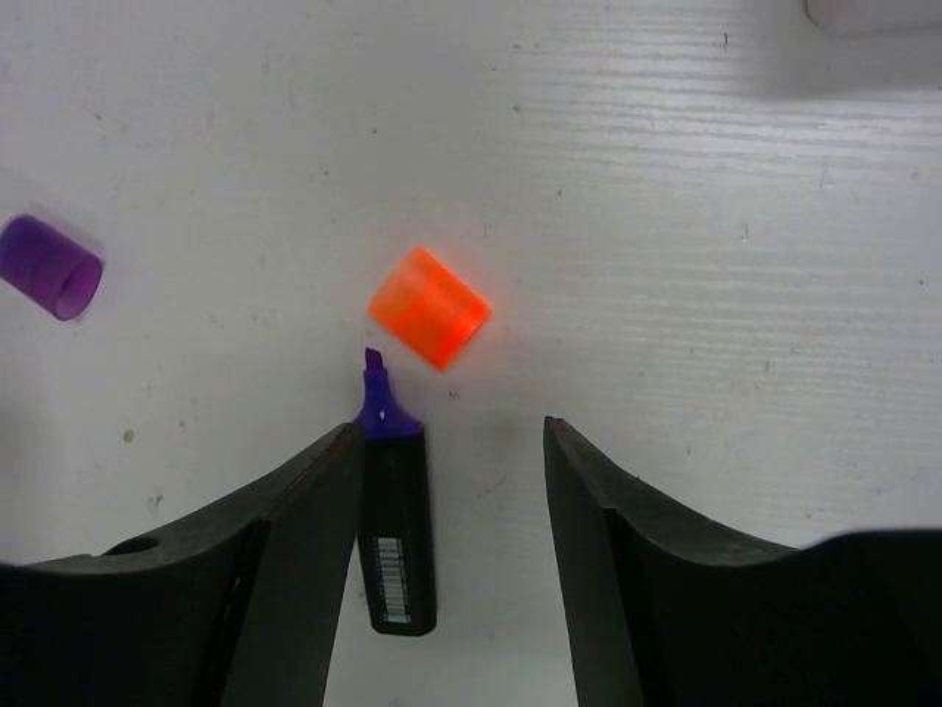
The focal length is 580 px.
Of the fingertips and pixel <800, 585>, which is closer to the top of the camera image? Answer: the fingertips
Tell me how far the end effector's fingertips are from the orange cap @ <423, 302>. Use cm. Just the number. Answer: 4.6
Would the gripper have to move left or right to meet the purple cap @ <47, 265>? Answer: left
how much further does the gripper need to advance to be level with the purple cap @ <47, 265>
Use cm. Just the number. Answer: 7.1
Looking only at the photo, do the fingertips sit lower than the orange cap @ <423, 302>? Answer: yes
